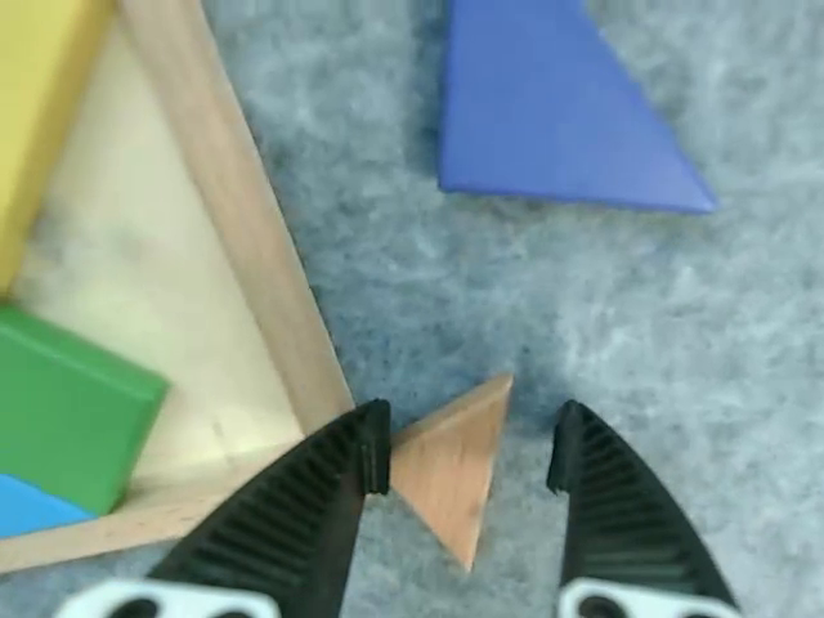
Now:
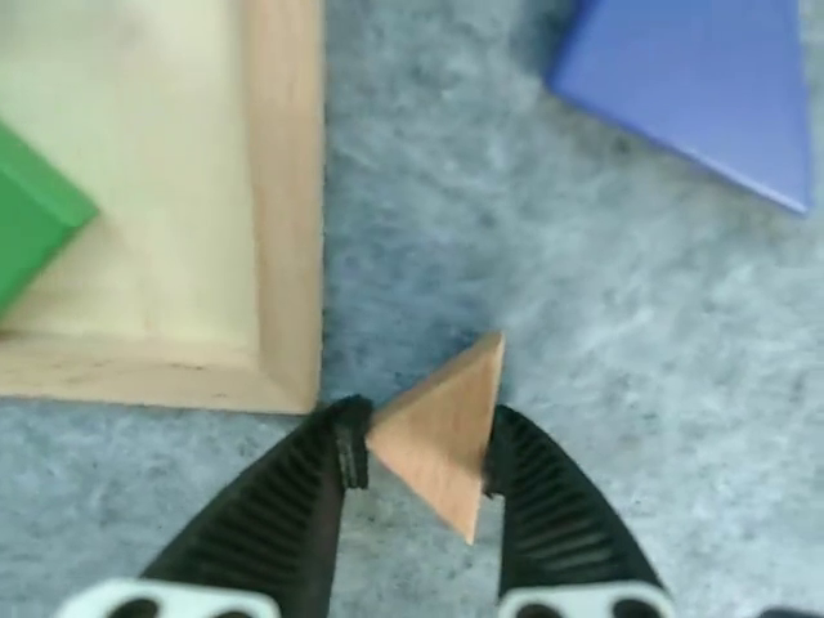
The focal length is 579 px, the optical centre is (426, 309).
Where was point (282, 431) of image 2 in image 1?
hidden
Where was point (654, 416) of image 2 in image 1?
[679, 426]
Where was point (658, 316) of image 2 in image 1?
[633, 331]
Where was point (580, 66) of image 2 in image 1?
[452, 163]
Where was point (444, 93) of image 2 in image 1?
[370, 215]
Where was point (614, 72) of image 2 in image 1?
[481, 158]
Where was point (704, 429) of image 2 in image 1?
[737, 426]
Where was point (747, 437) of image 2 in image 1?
[783, 423]
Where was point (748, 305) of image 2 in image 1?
[716, 299]
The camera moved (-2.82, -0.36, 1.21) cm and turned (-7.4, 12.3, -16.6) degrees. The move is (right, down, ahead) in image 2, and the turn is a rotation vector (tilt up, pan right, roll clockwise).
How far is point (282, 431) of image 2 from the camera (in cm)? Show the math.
Same point in image 1: hidden, so can't triangulate
Depth by eye ≈ 12.0 cm
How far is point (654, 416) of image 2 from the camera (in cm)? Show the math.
Same point in image 1: (679, 426)
Lens distortion: small
With the camera's turn undone = (679, 426) rotated by (7.4, -12.3, 16.6) degrees = (510, 390)
Parallax in x = 510 − 654 = -144 px
Pixels from centre = 510 − 426 = 84 px
Depth = (focal length × move right − pixels from centre × move ahead) ÷ parallax = (579 × (-2.82) − 84 × 1.21) ÷ (-144) = (-1632.78 − 101.64) ÷ (-144) = -1734.42 ÷ (-144) = 12.0 cm
